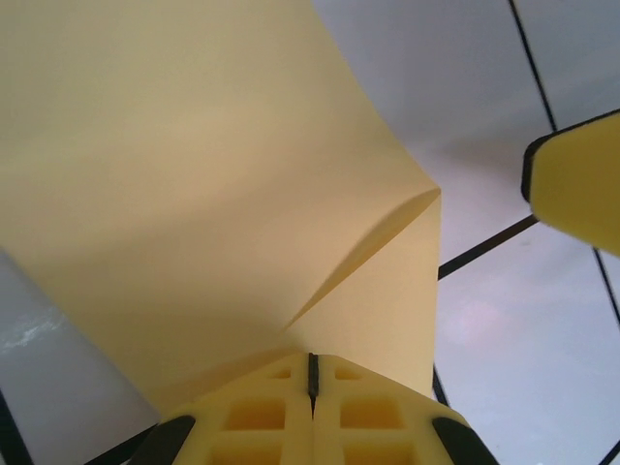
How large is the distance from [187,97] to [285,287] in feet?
0.186

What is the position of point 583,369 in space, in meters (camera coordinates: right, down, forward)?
(0.112, 0.055, 0.155)

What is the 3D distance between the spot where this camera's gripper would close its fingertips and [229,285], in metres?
0.031

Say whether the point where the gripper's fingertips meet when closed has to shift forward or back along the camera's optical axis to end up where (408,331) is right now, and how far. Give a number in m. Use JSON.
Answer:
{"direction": "forward", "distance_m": 0.026}

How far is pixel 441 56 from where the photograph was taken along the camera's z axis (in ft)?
0.458

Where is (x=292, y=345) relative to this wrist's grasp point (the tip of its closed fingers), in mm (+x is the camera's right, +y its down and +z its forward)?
(-6, -4, 11)

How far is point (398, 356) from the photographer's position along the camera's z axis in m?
0.118

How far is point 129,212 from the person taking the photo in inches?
3.61

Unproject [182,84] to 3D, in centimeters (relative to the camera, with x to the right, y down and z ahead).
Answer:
(-3.3, -3.9, 10.0)

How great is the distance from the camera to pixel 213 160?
0.101 m

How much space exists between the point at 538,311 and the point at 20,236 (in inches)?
6.59

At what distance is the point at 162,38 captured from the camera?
9.9cm

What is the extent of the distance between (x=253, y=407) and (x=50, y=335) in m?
0.048

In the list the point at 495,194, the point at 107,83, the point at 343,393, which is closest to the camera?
the point at 343,393

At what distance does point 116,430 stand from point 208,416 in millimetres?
37

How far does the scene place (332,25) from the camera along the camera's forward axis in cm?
12.1

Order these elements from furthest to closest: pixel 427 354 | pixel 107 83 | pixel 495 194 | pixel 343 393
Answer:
pixel 495 194
pixel 427 354
pixel 107 83
pixel 343 393

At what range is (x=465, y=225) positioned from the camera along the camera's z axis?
136 mm

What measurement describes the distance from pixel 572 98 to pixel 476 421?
14.6 cm

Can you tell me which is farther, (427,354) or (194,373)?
(427,354)

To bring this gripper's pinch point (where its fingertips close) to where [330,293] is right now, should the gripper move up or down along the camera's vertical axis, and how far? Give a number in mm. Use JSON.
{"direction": "up", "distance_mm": 17}

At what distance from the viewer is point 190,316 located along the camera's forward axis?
0.311ft

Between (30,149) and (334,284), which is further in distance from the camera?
(334,284)

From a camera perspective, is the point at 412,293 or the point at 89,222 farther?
the point at 412,293

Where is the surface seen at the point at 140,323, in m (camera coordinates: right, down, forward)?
(-0.040, 0.021, 0.090)

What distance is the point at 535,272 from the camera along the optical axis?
0.149 meters

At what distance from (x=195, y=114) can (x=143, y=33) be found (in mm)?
24
